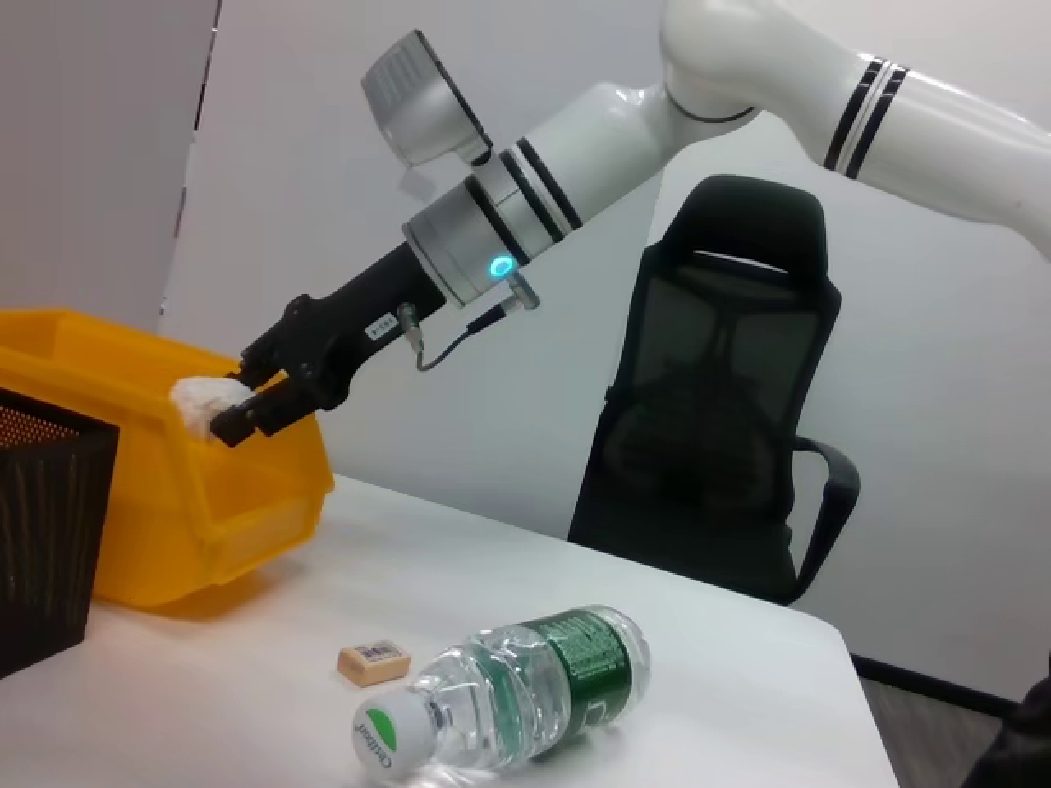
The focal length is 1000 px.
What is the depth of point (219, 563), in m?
0.514
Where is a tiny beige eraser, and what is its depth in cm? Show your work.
Position in the image: (373, 664)
Opposite edges: (339, 670), (408, 656)
Span in the image = √((408 − 339)² + (670 − 656)²) = 70 px
Physical span ≈ 3.6 cm
Depth = focal length × physical span / span in the image = 1000 × 3.6 / 70 = 51.4 cm
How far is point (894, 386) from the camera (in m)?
2.438
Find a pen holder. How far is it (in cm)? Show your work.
Position in the image: (56, 452)
Opposite edges: (59, 409), (59, 650)
Span in the image = 650 − 409 = 241 px
Physical span ≈ 11.3 cm
Depth = focal length × physical span / span in the image = 1000 × 11.3 / 241 = 46.9 cm
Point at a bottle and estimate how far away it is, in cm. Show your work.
Position in the image: (509, 693)
Opposite edges: (473, 635), (528, 756)
Span in the image = √((528 − 473)² + (756 − 635)²) = 133 px
Physical span ≈ 5.8 cm
Depth = focal length × physical span / span in the image = 1000 × 5.8 / 133 = 43.6 cm
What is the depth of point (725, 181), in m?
2.208
